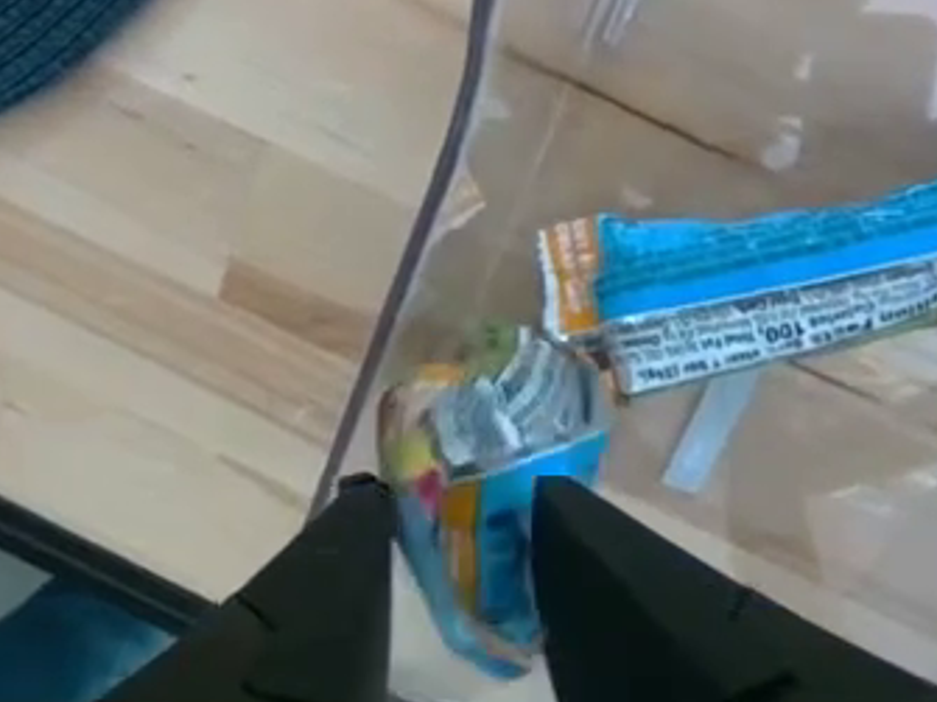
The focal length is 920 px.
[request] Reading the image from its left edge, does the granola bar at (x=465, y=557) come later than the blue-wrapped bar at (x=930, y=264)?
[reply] no
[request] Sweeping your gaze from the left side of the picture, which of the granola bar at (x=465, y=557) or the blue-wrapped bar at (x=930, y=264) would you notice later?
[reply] the blue-wrapped bar
